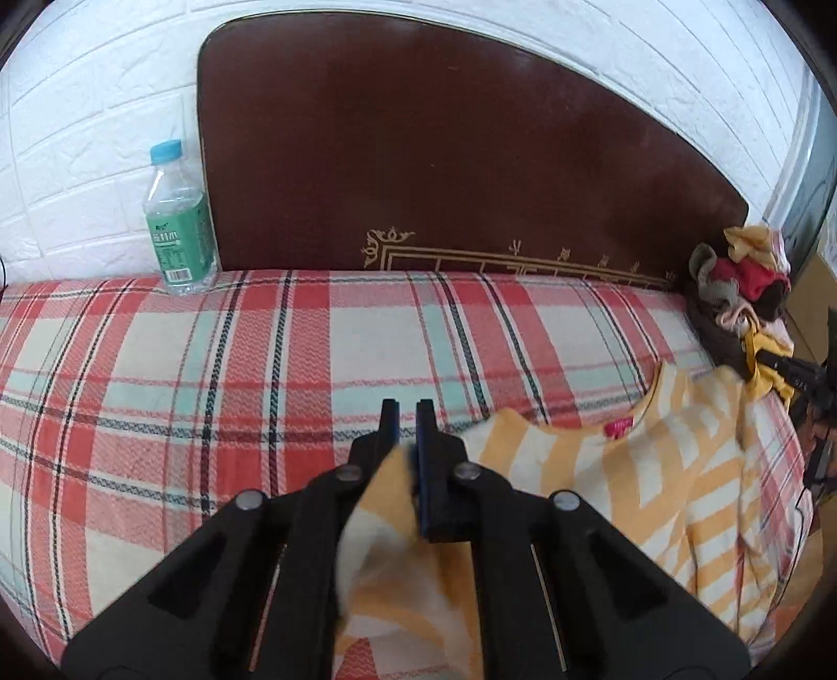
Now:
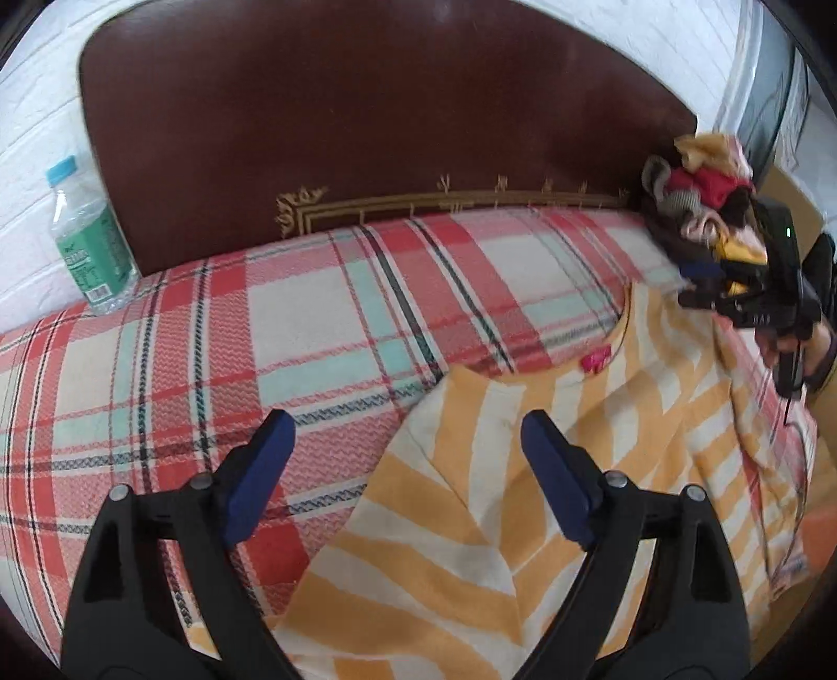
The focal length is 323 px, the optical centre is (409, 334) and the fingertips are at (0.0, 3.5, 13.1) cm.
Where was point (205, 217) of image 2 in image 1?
[296, 233]
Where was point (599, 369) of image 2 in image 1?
[620, 435]
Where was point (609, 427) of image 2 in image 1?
[619, 487]
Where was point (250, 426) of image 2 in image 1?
[319, 431]
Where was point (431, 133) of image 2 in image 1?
[510, 200]
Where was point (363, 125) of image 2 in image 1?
[452, 182]
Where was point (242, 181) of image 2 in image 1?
[336, 209]
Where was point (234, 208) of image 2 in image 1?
[325, 232]
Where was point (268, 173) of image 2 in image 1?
[362, 208]
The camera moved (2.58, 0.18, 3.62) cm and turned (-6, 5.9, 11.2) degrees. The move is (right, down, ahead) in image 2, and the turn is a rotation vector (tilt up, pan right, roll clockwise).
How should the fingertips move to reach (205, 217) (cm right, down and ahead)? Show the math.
Same point in image 1: (296, 233)
Lens distortion: too large to triangulate
Depth ≈ 22.9 cm
Right of the camera ≈ -18.0 cm
Down from the camera ≈ -10.3 cm
From the fingertips = (right, down, depth) - fingertips = (-18.0, -10.3, 22.9) - (0.0, 3.5, 13.1) = (-18.0, -13.8, 9.8) cm
Between the fingers? no
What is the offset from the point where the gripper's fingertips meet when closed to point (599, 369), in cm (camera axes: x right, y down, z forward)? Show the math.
Same point in image 1: (620, 435)
Lens distortion: too large to triangulate
Depth ≈ 22.8 cm
Right of the camera ≈ 15.5 cm
Down from the camera ≈ 2.9 cm
From the fingertips = (right, down, depth) - fingertips = (15.5, 2.9, 22.8) - (0.0, 3.5, 13.1) = (15.5, -0.6, 9.7) cm
Between the fingers? no
